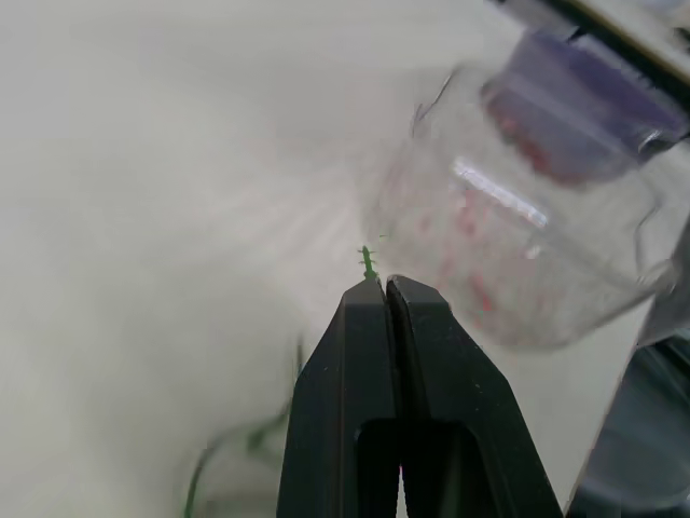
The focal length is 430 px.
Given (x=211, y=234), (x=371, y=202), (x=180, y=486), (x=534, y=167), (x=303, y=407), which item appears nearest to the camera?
(x=303, y=407)

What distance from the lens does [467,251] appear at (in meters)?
0.261

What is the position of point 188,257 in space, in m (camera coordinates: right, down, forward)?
(-0.069, 0.000, 0.185)

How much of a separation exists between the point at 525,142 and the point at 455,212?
164 mm

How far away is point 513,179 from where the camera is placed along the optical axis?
0.345m

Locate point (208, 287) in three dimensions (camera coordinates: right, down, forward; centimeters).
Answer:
(-5.8, 1.3, 17.9)

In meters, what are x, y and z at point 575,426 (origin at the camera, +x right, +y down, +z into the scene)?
(0.117, 0.087, 0.215)

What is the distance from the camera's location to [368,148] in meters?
0.288

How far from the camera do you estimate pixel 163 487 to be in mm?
128

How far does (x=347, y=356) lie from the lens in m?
0.066

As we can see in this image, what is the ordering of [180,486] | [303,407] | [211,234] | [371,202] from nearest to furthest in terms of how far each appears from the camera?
1. [303,407]
2. [180,486]
3. [211,234]
4. [371,202]

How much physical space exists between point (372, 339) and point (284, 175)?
7.51 inches

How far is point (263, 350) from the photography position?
171 mm

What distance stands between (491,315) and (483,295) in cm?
1.3

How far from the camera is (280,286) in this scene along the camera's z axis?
19.5cm

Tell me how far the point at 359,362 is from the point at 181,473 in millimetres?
100

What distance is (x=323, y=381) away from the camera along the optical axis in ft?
0.213

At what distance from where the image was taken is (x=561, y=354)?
24.3 centimetres

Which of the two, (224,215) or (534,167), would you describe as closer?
(224,215)

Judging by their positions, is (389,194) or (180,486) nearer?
(180,486)

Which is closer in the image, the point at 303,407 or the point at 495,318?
the point at 303,407

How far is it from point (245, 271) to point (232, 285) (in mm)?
11
